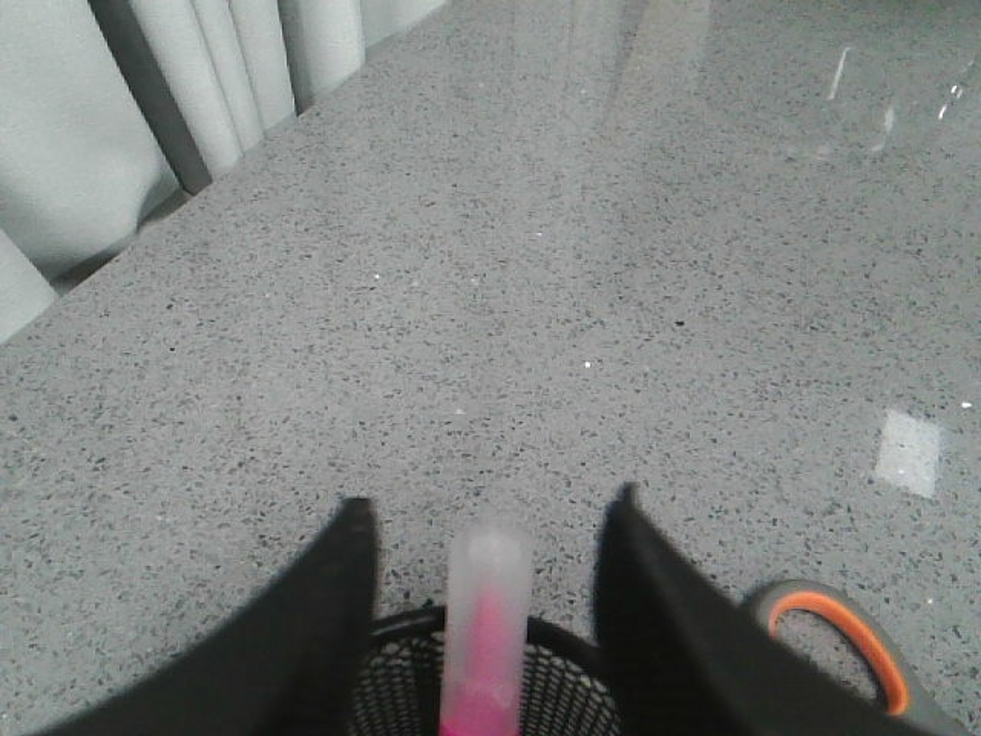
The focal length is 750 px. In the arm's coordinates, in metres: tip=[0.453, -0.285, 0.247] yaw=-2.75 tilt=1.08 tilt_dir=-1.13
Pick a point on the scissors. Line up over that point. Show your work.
Scissors: pixel (911, 704)
Going straight down, the gripper lands at: (495, 619)
Gap right in the picture ≈ 0.120 m
Gap up in the picture ≈ 0.018 m (measured in the arm's xy plane; from this camera angle, the point appears below the landing spot)
Picture right, in the arm's axes = (cos(yaw), sin(yaw)) = (cos(-2.75), sin(-2.75)) = (-0.924, -0.382)
Picture up, in the arm's axes = (-sin(yaw), cos(yaw)) = (0.382, -0.924)
Move = gap right * picture right + gap up * picture up = 0.120 * (-0.924, -0.382) + 0.018 * (0.382, -0.924) = (-0.104, -0.062) m
New position = tip + move = (0.453, -0.285) + (-0.104, -0.062) = (0.349, -0.347) m
Distance to move = sqrt((-0.104)^2 + (-0.062)^2) = 0.121 m
Lined up to begin with (within 0.02 m)? 0.121 >= 0.02, so no
